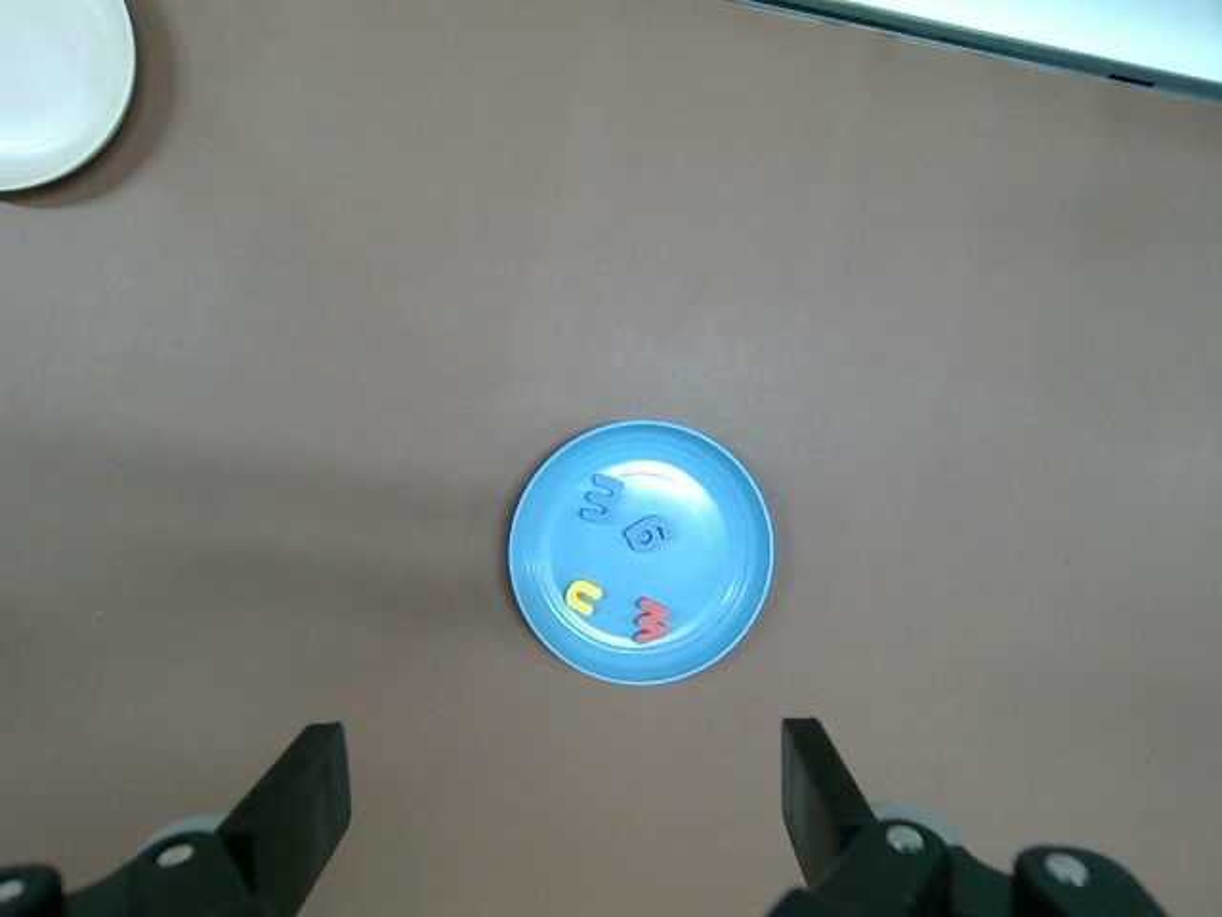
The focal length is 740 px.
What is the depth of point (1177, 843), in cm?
60.8
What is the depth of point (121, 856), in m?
0.557
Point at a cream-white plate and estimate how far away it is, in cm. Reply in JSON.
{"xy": [65, 48], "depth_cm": 52.6}
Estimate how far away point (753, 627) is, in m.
0.579
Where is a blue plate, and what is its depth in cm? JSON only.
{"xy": [642, 526], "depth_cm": 56.2}
